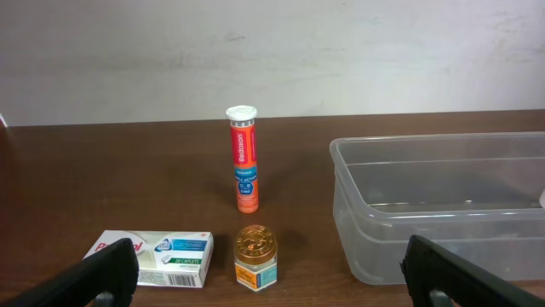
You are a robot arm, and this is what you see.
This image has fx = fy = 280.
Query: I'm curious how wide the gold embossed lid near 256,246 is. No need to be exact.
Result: 4 cm
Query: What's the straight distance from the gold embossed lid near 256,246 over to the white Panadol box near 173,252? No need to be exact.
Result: 9 cm
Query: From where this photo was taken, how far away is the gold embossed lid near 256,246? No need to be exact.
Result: 25 cm
